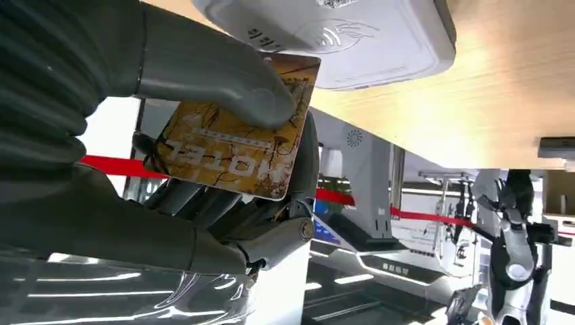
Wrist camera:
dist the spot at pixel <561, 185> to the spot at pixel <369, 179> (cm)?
Just about 161.7cm.
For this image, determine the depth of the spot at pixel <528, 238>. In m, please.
1.575m, roughly.
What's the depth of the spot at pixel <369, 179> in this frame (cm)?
Depth: 138.3cm.
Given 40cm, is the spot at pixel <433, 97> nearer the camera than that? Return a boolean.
True
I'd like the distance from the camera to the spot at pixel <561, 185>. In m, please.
I'd estimate 1.997m.
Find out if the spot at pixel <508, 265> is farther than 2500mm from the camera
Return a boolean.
False
